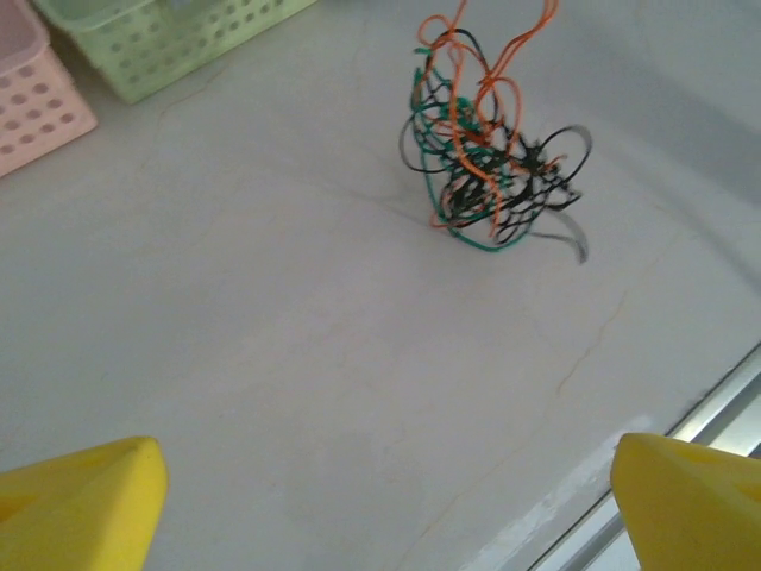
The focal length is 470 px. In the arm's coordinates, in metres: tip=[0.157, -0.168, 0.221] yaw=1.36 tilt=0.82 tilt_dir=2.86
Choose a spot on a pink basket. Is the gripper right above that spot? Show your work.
Pink basket: at (43, 112)
Where the gripper would land: (362, 463)
Offset right in the picture ~ -0.218 m
Offset up in the picture ~ 0.220 m
Picture right, in the arm's axes = (cos(yaw), sin(yaw)) = (cos(1.36), sin(1.36)) = (0.209, 0.978)
Picture up, in the arm's axes = (-sin(yaw), cos(yaw)) = (-0.978, 0.209)
Move = offset right * picture right + offset up * picture up = -0.218 * (0.209, 0.978) + 0.220 * (-0.978, 0.209) = (-0.261, -0.167) m
Goal = tip + move = (0.157, -0.168) + (-0.261, -0.167) = (-0.104, -0.335) m
Distance to move = sqrt((-0.261)**2 + (-0.167)**2) = 0.310 m
Lined up (within 0.02 m)? 0.310 >= 0.02, so no
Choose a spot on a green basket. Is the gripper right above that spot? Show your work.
Green basket: at (144, 44)
Where the gripper would land: (362, 463)
Offset right in the picture ~ -0.156 m
Offset up in the picture ~ 0.272 m
Picture right, in the arm's axes = (cos(yaw), sin(yaw)) = (cos(1.36), sin(1.36)) = (0.209, 0.978)
Picture up, in the arm's axes = (-sin(yaw), cos(yaw)) = (-0.978, 0.209)
Move = offset right * picture right + offset up * picture up = -0.156 * (0.209, 0.978) + 0.272 * (-0.978, 0.209) = (-0.299, -0.096) m
Goal = tip + move = (0.157, -0.168) + (-0.299, -0.096) = (-0.142, -0.264) m
Distance to move = sqrt((-0.299)**2 + (-0.096)**2) = 0.314 m
Lined up (within 0.02 m)? 0.314 >= 0.02, so no
